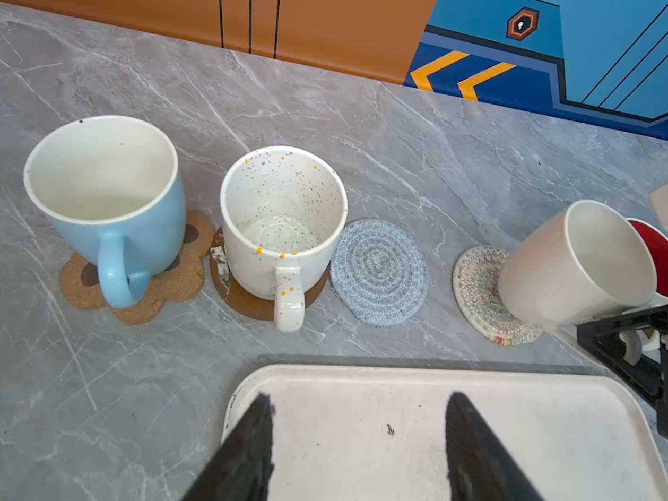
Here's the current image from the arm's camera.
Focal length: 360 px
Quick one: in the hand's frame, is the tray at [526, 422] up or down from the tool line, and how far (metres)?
The up/down offset of the tray at [526, 422] from the tool axis, in the end effector's frame, is 0.214 m down.
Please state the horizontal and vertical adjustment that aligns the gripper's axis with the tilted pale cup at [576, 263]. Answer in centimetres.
The alignment correction needed for the tilted pale cup at [576, 263] in gripper coordinates is 15.8 cm right and 5.9 cm down.
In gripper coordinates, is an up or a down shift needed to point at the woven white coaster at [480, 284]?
In gripper coordinates, the vertical direction toward the woven white coaster at [480, 284] is down.
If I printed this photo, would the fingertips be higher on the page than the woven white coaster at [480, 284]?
No.
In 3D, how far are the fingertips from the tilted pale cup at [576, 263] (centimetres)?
The tilted pale cup at [576, 263] sits 22.6 cm from the gripper's fingertips.
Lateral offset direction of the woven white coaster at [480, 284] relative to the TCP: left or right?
From the hand's current position, the woven white coaster at [480, 284] is to the right.
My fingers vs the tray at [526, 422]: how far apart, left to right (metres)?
Measured left/right from the fingertips, the tray at [526, 422] sits 0.151 m right.
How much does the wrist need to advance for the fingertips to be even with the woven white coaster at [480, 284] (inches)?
The forward distance from the fingertips along the gripper's axis to the woven white coaster at [480, 284] is 9.6 in.
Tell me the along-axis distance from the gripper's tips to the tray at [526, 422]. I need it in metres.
In the pointing direction, the distance still to close between the jaws and the tray at [526, 422] is 0.143 m.
